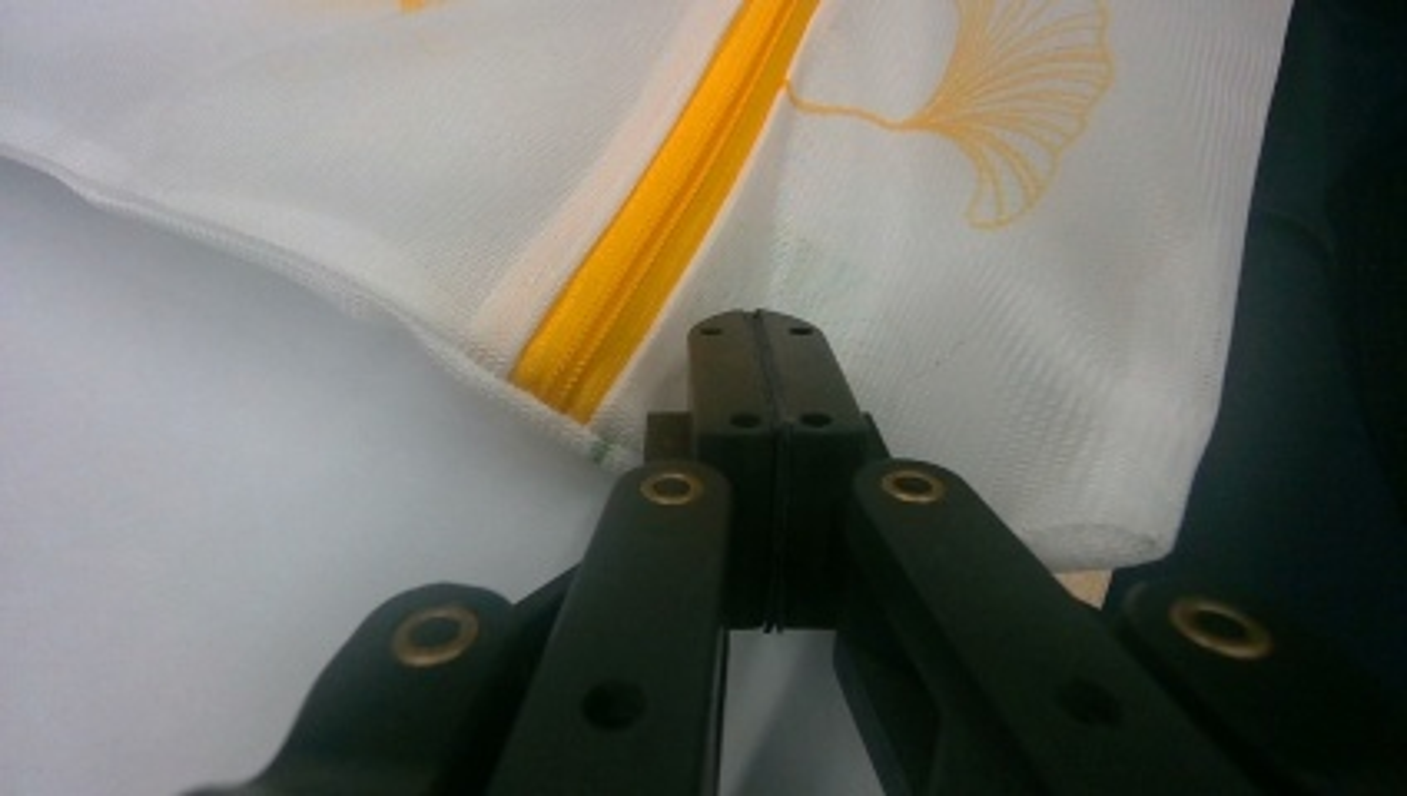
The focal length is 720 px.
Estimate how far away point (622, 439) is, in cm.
9.7
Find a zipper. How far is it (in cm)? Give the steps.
Position in the image: (665, 217)
Opposite edges: (641, 178), (711, 222)
Apparent size = √((711 - 641)² + (222 - 178)²) = 83 px
Real size ≈ 1.3 cm
Distance from the camera = focal length · real size / apparent size = 720 · 1.3 / 83 = 11.3 cm
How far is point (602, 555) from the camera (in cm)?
6.4
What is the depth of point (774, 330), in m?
0.10
